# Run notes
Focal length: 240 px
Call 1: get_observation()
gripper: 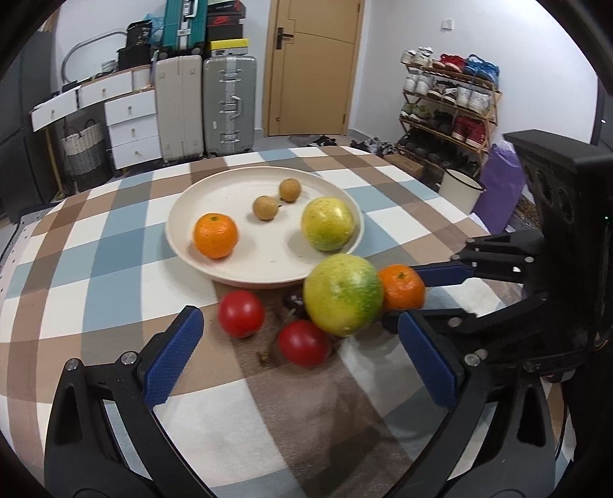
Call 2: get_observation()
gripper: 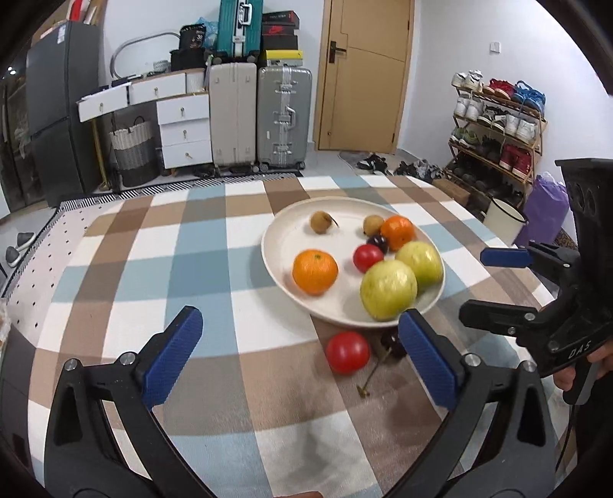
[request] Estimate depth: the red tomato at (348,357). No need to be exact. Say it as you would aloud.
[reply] Eighteen centimetres.
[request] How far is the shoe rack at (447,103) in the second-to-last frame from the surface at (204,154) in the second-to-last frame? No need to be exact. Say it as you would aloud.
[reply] One hundred ninety-one centimetres.
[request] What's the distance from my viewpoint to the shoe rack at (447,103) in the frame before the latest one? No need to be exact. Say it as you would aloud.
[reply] One hundred twenty-six centimetres.
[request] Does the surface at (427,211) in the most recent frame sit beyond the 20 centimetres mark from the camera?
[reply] Yes.
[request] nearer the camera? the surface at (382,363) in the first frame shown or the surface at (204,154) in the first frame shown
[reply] The surface at (382,363) in the first frame shown.
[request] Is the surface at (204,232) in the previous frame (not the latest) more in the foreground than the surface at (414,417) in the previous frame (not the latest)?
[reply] No.
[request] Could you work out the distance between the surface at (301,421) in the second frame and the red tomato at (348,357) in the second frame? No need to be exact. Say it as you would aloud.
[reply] Seven centimetres.
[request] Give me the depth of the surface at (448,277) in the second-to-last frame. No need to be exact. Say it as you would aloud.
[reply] Sixteen centimetres.
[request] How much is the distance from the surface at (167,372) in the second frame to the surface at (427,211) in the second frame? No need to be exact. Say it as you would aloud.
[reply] Fifty centimetres.
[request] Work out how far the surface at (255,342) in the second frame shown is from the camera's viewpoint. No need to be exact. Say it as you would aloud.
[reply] Twenty-one centimetres.
